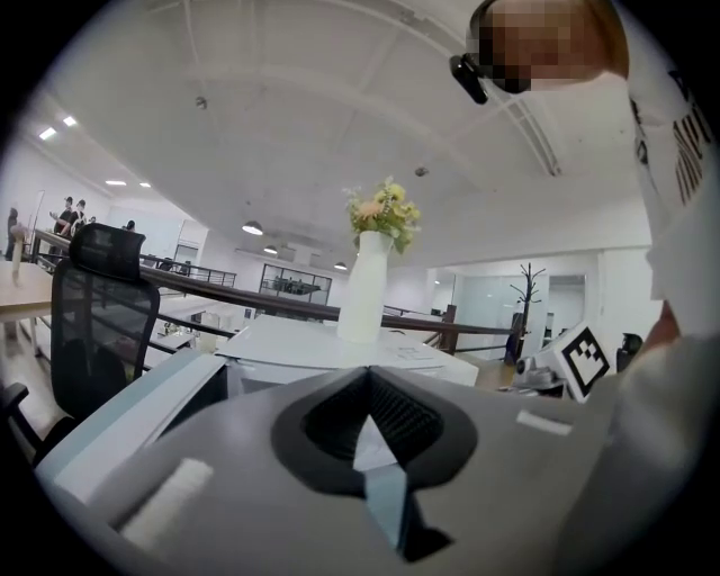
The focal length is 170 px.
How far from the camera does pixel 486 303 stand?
13.464ft

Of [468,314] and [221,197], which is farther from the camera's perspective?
[468,314]

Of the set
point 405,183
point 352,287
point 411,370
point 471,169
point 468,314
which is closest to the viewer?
point 411,370

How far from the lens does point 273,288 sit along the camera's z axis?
5.709 metres

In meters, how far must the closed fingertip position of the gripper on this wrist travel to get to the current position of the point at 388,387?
0.027

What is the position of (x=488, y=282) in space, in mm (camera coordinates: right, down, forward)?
(3560, -125, 4133)

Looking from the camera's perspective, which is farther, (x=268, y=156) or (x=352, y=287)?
(x=268, y=156)

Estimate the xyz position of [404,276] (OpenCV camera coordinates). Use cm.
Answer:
(124.6, -33.2, 491.4)

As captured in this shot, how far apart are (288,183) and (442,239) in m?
3.614

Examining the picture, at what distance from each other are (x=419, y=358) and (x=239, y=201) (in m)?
5.291

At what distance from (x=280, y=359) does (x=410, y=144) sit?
10.425ft

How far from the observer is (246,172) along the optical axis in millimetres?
2770

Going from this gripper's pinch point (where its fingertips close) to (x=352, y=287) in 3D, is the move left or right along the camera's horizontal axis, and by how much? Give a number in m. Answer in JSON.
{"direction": "left", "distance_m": 0.028}

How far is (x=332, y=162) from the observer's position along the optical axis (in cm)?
272.0

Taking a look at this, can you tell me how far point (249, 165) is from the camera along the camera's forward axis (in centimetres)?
260.8

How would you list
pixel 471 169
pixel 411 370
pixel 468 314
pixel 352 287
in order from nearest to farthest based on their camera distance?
pixel 411 370 < pixel 352 287 < pixel 471 169 < pixel 468 314

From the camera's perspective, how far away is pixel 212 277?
13.724 ft

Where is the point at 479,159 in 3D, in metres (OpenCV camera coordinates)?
(1.898, -2.077, 2.021)

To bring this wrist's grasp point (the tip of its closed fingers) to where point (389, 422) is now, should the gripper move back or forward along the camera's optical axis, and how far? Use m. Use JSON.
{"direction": "back", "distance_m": 0.030}

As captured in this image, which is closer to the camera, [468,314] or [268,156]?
[268,156]

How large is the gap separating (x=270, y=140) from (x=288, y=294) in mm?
4721

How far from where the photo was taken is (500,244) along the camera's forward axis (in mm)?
2392

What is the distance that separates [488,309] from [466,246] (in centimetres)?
228.9

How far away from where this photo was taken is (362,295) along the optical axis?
13.55 inches

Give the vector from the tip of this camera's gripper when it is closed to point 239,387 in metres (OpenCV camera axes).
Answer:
(-0.162, 0.072, 0.056)

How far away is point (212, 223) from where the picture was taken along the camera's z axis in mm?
3700

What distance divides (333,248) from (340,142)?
3760 mm
